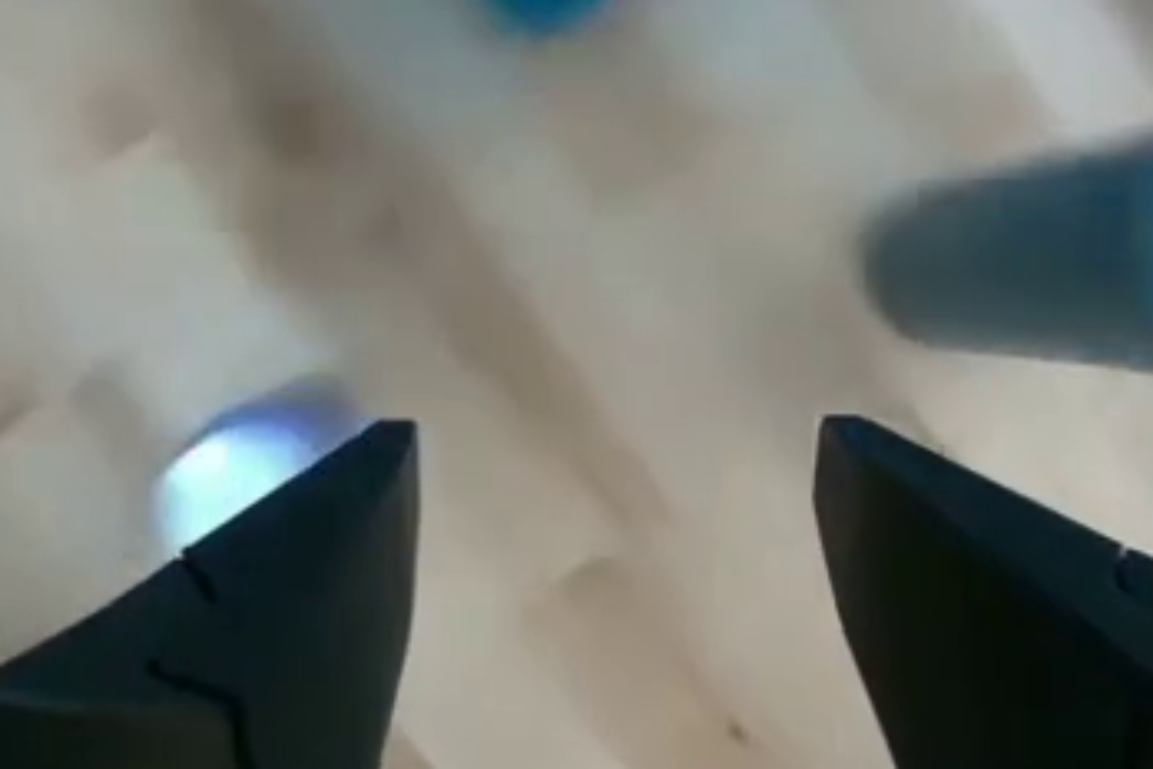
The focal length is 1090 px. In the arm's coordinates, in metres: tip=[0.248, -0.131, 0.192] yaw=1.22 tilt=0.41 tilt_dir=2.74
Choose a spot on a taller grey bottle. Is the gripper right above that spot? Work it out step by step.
Taller grey bottle: pixel (1148, 246)
Where the gripper would land: (561, 391)
Gap right in the picture ≈ 0.098 m
Gap up in the picture ≈ 0.030 m
Picture right, in the arm's axes = (cos(yaw), sin(yaw)) = (cos(1.22), sin(1.22)) = (0.344, 0.939)
Picture up, in the arm's axes = (-sin(yaw), cos(yaw)) = (-0.939, 0.344)
Move = gap right × picture right + gap up × picture up = 0.098 × (0.344, 0.939) + 0.030 × (-0.939, 0.344) = (0.006, 0.102) m
New position = tip + move = (0.248, -0.131) + (0.006, 0.102) = (0.254, -0.029) m
Length of the move = √(0.006² + 0.102²) = 0.102 m
Lined up (within 0.02 m)? 0.102 ≥ 0.02, so no
